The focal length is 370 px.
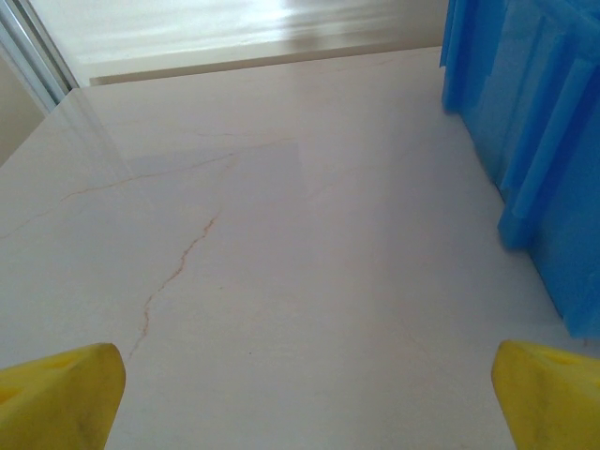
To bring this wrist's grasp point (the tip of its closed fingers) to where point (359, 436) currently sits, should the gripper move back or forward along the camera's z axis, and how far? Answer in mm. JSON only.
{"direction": "forward", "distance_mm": 50}

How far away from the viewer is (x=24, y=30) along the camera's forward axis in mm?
389

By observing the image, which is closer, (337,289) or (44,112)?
(337,289)

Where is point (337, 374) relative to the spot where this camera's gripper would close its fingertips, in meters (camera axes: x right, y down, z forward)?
(0.015, 0.031, 0.068)

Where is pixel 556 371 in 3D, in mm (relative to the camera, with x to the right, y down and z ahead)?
(51, 29, 72)

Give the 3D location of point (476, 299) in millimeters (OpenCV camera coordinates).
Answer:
(85, 36, 177)

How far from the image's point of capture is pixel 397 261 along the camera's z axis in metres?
0.199

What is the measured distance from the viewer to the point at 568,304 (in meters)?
0.154

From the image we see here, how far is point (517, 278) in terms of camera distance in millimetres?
182

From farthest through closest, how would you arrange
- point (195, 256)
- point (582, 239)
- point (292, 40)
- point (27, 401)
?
point (292, 40) → point (195, 256) → point (582, 239) → point (27, 401)

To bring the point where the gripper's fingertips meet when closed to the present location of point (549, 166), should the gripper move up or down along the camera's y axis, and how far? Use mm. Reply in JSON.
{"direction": "up", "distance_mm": 58}

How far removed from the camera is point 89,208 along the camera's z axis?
0.266 metres

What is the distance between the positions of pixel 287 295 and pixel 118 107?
298 millimetres

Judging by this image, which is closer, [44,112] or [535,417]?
[535,417]

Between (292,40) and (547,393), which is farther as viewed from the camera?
(292,40)

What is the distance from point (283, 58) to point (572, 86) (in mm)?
349

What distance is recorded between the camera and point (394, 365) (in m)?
0.161

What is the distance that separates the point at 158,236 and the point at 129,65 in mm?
298

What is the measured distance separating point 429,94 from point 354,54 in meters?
0.142

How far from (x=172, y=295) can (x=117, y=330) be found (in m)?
0.032

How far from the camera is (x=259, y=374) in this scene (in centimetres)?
16.7

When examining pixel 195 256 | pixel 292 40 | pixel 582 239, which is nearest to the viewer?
pixel 582 239

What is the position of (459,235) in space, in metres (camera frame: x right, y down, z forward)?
(0.089, 0.006, 0.205)

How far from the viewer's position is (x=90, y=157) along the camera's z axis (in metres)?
0.314

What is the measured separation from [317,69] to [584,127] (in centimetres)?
28.5

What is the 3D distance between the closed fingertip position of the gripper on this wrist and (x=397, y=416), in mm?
78

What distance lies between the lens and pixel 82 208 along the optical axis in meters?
0.267
